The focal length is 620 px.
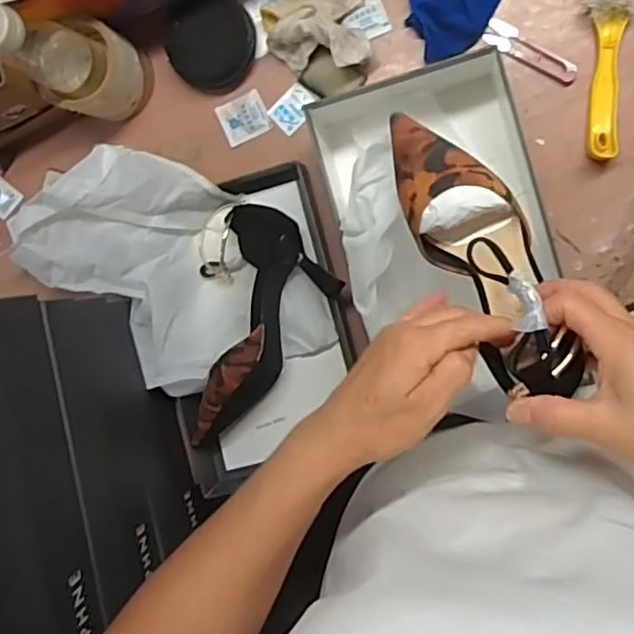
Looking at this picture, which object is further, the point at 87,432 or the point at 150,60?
the point at 150,60

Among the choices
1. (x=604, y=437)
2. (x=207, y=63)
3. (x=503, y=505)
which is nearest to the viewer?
(x=604, y=437)

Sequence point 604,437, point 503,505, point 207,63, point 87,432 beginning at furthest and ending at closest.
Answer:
point 207,63
point 87,432
point 503,505
point 604,437

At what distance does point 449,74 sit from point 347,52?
101mm

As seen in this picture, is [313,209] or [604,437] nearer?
[604,437]

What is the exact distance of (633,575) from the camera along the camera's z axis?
0.298 meters

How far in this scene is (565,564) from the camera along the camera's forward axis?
316mm

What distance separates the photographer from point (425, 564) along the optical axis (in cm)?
33.1

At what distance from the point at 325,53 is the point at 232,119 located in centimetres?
11.9

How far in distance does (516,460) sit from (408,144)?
24.5 cm

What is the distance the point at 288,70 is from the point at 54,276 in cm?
31.4

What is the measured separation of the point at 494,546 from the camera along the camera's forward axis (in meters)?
0.342

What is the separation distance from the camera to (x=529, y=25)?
22.23 inches

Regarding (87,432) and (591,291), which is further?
(87,432)

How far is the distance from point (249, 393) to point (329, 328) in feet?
0.332

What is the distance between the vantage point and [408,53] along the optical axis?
0.593m

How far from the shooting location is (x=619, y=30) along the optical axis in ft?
1.764

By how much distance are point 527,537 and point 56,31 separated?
0.573 metres

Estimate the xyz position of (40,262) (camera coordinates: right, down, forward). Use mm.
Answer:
(-267, -57, 622)

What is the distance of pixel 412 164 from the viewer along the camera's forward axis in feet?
1.534

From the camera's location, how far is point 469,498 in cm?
40.1

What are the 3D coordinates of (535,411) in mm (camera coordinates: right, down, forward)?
(130, 54, 369)

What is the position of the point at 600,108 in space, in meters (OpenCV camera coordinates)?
(0.272, -0.200, 0.558)
